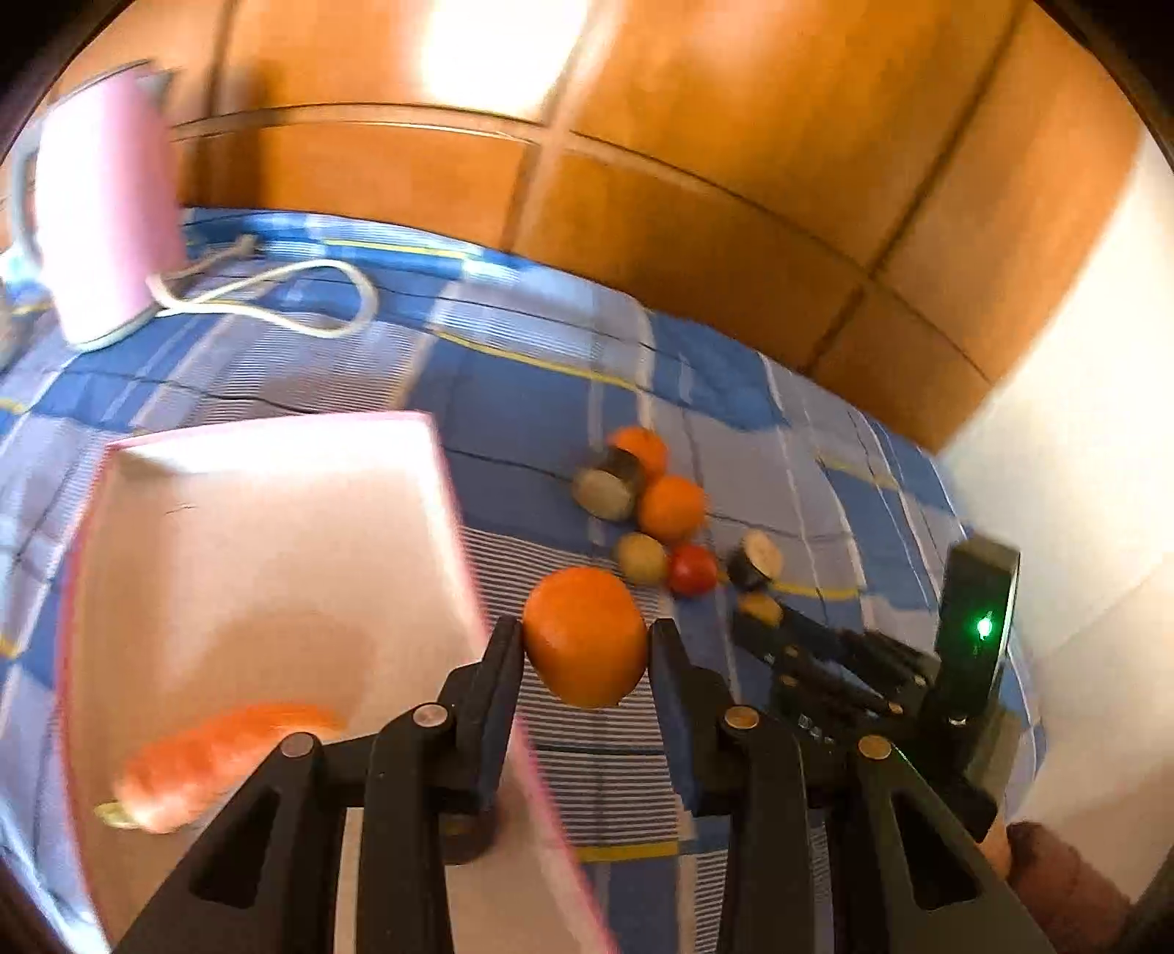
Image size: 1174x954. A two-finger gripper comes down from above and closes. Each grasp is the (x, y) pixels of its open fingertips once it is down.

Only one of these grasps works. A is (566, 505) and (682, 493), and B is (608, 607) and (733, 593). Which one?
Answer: A

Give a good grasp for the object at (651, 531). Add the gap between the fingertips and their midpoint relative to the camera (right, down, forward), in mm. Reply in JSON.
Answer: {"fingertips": [[573, 465], [702, 539]], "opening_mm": 89, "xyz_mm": [33, -5, 265]}

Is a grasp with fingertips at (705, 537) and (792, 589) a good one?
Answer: Yes

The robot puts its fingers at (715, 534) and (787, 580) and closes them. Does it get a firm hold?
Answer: Yes

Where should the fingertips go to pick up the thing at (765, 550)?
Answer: [[723, 534], [779, 600]]

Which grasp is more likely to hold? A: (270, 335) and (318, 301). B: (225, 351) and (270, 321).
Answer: B

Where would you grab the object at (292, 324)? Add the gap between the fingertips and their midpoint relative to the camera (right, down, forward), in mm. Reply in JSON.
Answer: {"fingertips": [[250, 358], [296, 317]], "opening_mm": 58, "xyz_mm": [-217, -123, 245]}

